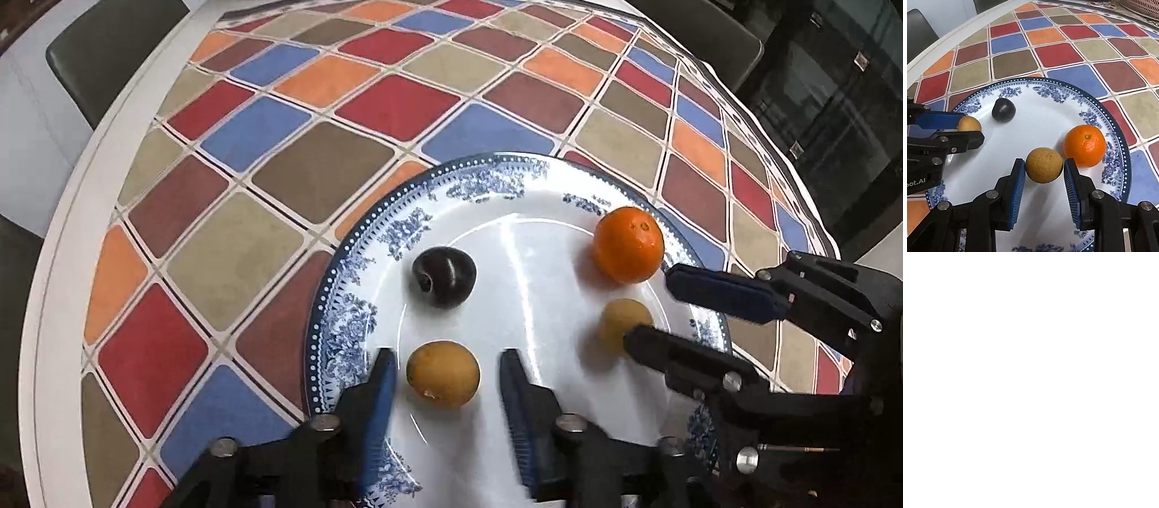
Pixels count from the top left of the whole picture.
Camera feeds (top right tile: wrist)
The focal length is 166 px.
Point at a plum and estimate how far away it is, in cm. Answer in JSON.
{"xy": [1003, 109], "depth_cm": 17.5}
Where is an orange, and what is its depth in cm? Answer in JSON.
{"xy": [1085, 145], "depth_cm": 13.5}
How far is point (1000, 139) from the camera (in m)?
0.174
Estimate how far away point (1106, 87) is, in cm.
21.6
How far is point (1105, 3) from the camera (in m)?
0.463
